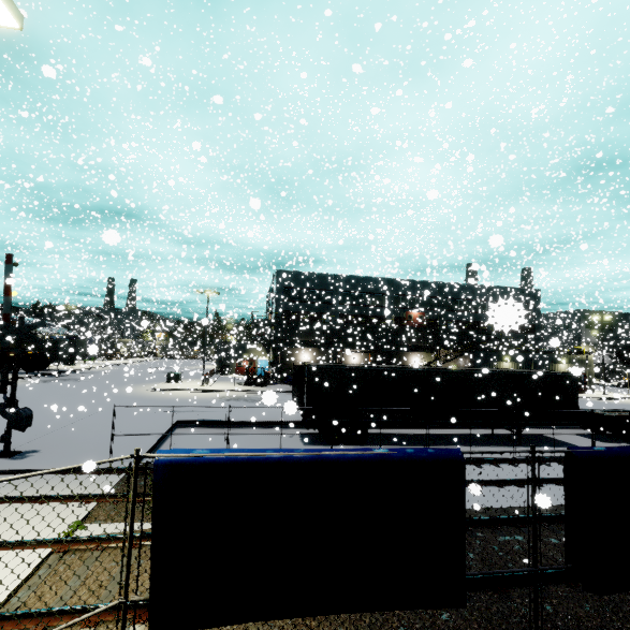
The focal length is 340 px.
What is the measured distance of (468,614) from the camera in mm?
5841

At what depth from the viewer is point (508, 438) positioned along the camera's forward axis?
20.6m

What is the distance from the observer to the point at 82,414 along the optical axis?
20.6 m

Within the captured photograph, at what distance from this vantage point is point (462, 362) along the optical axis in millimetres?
45260

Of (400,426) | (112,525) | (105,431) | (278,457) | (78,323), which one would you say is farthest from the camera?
(78,323)

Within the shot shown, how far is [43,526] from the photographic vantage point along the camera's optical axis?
7703 millimetres

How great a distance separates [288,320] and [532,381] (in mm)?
28804

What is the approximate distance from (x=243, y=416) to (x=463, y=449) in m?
12.4

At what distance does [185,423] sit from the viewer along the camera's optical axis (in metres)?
19.3

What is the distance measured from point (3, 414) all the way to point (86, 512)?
6707 mm

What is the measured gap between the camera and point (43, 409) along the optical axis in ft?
71.1

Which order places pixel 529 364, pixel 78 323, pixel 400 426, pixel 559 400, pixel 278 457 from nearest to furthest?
pixel 278 457, pixel 559 400, pixel 400 426, pixel 529 364, pixel 78 323

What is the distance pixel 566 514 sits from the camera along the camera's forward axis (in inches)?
204

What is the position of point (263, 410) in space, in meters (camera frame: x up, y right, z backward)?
(-6.90, -3.77, -24.80)

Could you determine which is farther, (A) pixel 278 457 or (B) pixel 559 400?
(B) pixel 559 400

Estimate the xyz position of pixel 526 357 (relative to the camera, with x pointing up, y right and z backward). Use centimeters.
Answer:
(-533, 2655, -4411)

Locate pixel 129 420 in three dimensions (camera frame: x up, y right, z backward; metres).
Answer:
(-5.80, -10.31, -18.67)

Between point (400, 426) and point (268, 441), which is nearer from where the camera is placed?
point (268, 441)

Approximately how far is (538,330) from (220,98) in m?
60.5

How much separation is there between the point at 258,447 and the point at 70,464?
7573mm

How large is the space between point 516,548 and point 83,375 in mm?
50204

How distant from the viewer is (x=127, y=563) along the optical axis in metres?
3.82

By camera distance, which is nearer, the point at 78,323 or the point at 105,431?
the point at 105,431
